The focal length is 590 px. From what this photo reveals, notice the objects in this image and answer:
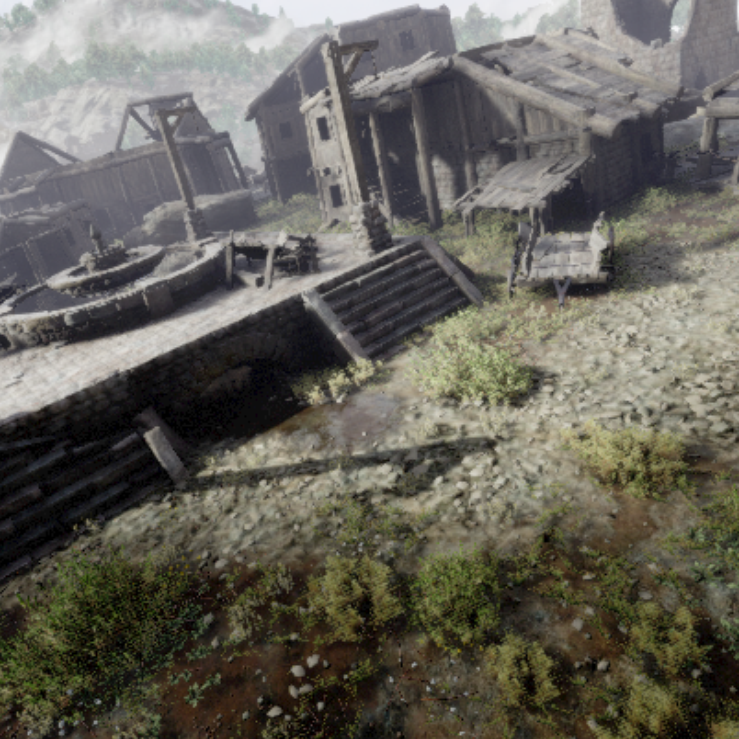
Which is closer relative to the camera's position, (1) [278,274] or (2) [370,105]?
(1) [278,274]

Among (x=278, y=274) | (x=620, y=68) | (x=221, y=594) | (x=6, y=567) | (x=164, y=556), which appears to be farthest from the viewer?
(x=620, y=68)

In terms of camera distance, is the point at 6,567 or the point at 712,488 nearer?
the point at 712,488

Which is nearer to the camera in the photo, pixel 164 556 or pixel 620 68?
pixel 164 556

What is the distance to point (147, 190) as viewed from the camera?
39273 mm

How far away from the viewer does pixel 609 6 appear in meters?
34.5

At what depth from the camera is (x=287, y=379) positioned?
41.1 ft

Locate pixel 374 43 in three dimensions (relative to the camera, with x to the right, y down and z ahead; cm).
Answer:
(7, -766, 1352)

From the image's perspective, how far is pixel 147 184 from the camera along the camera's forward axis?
128ft

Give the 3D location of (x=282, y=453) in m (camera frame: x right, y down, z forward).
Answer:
(-1.49, 1.38, 9.85)

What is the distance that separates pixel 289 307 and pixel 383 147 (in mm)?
12555

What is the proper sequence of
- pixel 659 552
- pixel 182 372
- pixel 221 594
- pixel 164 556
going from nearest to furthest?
pixel 659 552, pixel 221 594, pixel 164 556, pixel 182 372

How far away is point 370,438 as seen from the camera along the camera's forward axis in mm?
9710

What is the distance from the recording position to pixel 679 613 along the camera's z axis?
577 cm

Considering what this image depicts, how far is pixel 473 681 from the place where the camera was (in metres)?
5.76

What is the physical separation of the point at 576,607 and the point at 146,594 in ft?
16.5

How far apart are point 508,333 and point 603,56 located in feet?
51.4

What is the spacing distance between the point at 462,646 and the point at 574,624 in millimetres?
1111

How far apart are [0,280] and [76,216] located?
20.0 ft

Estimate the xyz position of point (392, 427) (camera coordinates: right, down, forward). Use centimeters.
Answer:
(35, 94, 989)

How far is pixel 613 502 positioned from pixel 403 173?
20.4m

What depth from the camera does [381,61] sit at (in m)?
31.2

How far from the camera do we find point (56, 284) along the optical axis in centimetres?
1413
